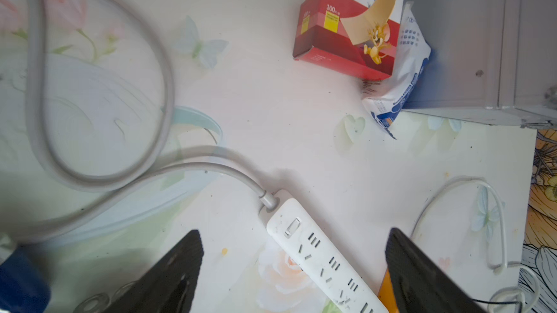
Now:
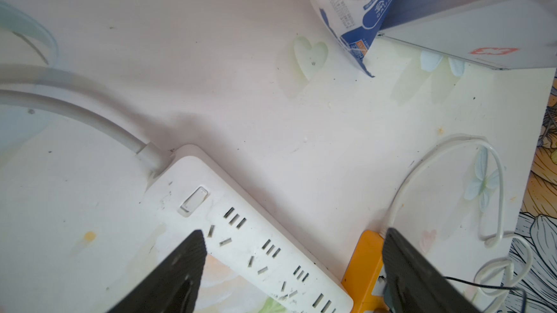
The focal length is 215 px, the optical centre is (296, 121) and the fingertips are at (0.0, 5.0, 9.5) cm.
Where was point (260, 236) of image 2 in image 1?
[328, 253]
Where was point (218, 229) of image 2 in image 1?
[304, 247]
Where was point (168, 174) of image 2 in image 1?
[280, 209]
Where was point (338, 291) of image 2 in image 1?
[377, 302]
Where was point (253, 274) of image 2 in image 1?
[323, 282]
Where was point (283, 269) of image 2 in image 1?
[341, 280]
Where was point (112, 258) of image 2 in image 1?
[234, 267]
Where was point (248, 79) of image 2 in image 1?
[317, 145]
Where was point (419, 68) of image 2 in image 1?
[427, 128]
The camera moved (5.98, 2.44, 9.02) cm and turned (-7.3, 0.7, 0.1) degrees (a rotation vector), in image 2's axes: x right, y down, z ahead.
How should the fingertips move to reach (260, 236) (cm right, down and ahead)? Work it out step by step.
Match in image 1: (328, 253)
Lens distortion: small
With the camera's turn undone = (328, 253) rotated by (7.3, -0.7, -0.1) degrees = (324, 218)
Disparity in x = 324 − 260 = 64 px
Pixels from centre = 324 − 296 = 28 px
Depth = (focal length × move right − pixels from centre × move ahead) ÷ disparity = (215 × 5.98 − 28 × 9.02) ÷ 64 = (1285.7 − 252.56) ÷ 64 = 1033.14 ÷ 64 = 16.1 cm
Right of the camera ≈ -2.8 cm
Down from the camera ≈ 8.1 cm
Offset = (right, down, depth) − fingertips = (-2.8, 8.1, 16.1) − (0.0, 5.0, 9.5) = (-2.8, 3.1, 6.6) cm
Between the fingers? no
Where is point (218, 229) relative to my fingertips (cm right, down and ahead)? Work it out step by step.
Match in image 1: (304, 247)
Lens distortion: small
With the camera's turn undone = (304, 247) rotated by (7.3, -0.7, -0.1) degrees = (301, 213)
Disparity in x = 301 − 218 = 83 px
Pixels from centre = 301 − 296 = 5 px
Depth = (focal length × move right − pixels from centre × move ahead) ÷ disparity = (215 × 5.98 − 5 × 9.02) ÷ 83 = (1285.7 − 45.1) ÷ 83 = 1240.6 ÷ 83 = 14.9 cm
Right of the camera ≈ -5.4 cm
Down from the camera ≈ 7.0 cm
Offset = (right, down, depth) − fingertips = (-5.4, 7.0, 14.9) − (0.0, 5.0, 9.5) = (-5.4, 2.0, 5.4) cm
Between the fingers? no
